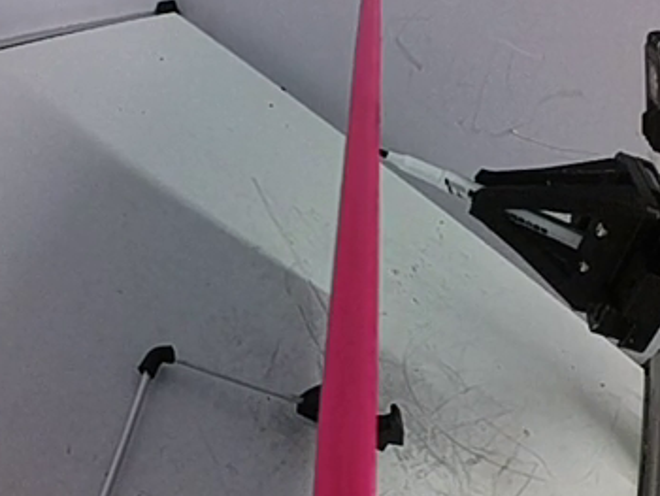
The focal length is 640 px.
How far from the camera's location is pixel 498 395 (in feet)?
1.685

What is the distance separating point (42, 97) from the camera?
507 mm

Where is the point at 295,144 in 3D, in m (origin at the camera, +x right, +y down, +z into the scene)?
(-0.036, -0.105, 0.646)

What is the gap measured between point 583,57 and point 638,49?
5.8cm

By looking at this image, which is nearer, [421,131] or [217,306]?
[217,306]

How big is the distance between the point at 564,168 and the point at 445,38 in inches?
15.25

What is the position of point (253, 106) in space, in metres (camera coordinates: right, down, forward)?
(-0.080, -0.148, 0.659)

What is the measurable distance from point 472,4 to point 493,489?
471 mm

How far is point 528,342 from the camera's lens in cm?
58.8

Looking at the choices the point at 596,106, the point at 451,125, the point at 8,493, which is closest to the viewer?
the point at 8,493

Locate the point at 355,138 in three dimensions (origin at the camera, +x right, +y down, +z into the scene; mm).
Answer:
(5, -21, 123)

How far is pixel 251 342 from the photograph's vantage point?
0.433 m

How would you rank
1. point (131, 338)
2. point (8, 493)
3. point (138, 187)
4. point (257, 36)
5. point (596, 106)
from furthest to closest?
point (257, 36) > point (596, 106) > point (138, 187) > point (131, 338) > point (8, 493)

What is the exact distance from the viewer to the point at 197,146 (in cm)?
56.5

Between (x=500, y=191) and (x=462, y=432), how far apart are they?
0.231 meters

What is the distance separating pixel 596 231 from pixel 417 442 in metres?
0.216

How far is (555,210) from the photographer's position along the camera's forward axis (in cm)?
29.6

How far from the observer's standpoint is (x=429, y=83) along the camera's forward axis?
2.230 ft

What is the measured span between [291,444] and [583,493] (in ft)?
0.844

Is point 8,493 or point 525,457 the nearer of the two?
point 8,493

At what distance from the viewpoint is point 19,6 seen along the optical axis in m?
0.552

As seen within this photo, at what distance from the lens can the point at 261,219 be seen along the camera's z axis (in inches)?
21.02

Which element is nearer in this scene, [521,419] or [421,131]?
[521,419]
